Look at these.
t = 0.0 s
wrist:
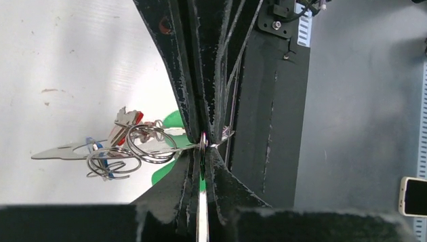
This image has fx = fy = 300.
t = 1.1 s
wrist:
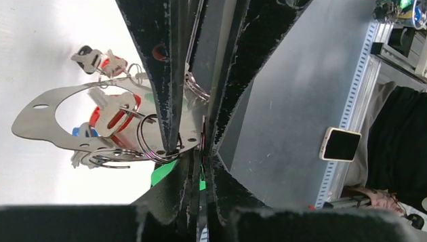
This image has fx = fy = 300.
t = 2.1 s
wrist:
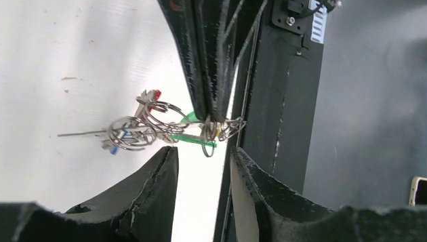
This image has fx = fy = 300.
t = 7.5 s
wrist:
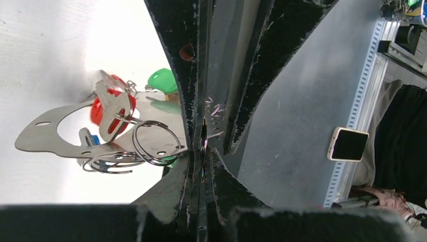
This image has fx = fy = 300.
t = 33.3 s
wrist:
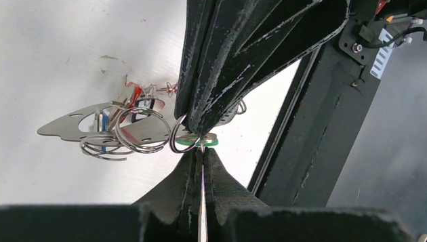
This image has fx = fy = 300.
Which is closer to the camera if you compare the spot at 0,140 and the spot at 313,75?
spot at 0,140
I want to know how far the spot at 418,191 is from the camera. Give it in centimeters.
57.1
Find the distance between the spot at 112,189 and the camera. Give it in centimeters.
34.2
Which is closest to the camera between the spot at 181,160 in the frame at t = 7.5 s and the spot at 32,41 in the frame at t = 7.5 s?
spot at 181,160 in the frame at t = 7.5 s
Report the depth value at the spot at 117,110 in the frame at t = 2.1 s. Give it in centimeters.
38.8
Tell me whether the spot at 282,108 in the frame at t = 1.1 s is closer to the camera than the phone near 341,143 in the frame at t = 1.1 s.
Yes.
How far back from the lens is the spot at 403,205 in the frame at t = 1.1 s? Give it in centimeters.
96.4
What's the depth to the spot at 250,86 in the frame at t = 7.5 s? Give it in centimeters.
9.3
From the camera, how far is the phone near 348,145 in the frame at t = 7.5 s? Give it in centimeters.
72.4
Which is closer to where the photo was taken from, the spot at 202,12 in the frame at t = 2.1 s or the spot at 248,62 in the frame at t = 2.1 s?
spot at 202,12 in the frame at t = 2.1 s
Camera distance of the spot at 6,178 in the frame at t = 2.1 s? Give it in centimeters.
34.1
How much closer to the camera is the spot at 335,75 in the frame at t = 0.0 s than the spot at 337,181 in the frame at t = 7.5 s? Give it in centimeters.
20.4
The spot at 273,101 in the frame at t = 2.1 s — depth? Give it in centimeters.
48.5
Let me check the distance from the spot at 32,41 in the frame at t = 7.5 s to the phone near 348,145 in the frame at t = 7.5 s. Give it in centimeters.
68.5
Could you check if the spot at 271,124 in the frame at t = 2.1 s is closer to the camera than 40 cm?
No.
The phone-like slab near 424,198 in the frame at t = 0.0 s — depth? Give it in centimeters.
63.8
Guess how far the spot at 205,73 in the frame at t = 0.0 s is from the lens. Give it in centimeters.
10.8
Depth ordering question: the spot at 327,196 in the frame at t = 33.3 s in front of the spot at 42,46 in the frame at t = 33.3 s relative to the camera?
No.
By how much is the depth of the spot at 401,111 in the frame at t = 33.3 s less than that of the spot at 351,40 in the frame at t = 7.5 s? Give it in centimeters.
13.2
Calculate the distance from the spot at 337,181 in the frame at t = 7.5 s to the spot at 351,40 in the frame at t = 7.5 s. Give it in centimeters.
34.7
